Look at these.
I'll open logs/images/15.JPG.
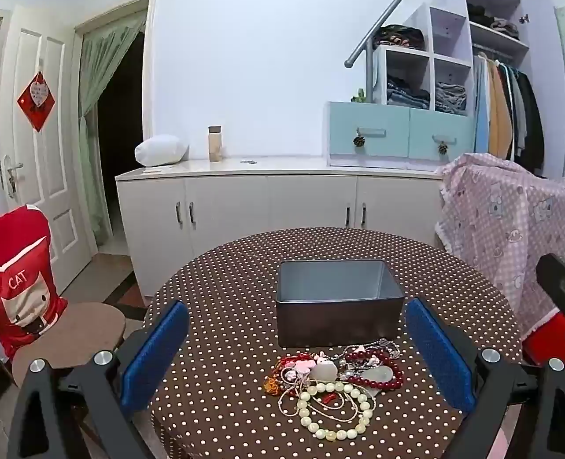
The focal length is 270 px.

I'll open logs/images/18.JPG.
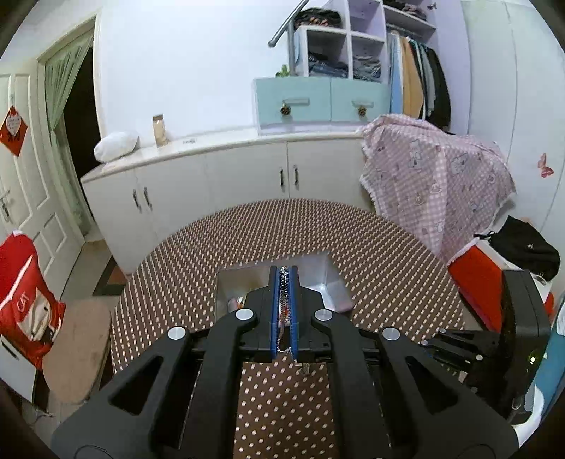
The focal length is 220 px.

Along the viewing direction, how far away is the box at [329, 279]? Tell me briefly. 27cm.
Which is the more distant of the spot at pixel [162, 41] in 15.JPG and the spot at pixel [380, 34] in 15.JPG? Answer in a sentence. The spot at pixel [162, 41] in 15.JPG sits farther back.
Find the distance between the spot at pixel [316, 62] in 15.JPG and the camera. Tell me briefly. About 131cm.
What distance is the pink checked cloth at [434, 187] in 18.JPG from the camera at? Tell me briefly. About 66cm from the camera.
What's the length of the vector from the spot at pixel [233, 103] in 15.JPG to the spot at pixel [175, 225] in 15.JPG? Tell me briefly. About 77cm.
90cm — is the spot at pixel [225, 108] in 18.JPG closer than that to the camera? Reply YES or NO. NO.
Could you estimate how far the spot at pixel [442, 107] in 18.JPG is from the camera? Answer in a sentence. It's 95cm away.
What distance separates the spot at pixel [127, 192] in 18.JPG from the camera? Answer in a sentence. The camera is 90cm from the spot at pixel [127, 192] in 18.JPG.
